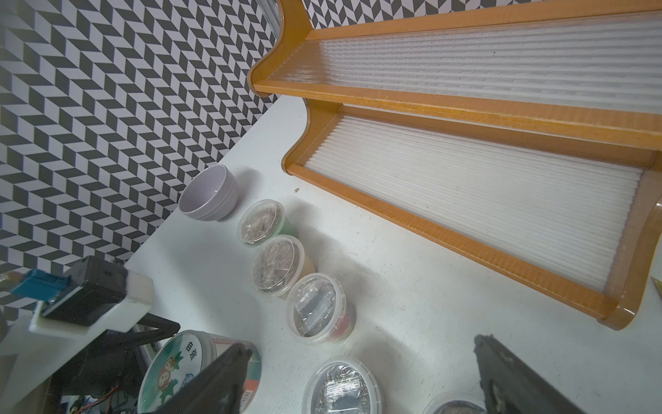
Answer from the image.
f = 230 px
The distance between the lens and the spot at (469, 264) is 26.8 centimeters.
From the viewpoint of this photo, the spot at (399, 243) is 31.1 centimeters away.
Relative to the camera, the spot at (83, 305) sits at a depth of 14.9 centimeters.
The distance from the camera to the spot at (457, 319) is 24.6 centimeters.
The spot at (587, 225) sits 24.0 centimeters from the camera.
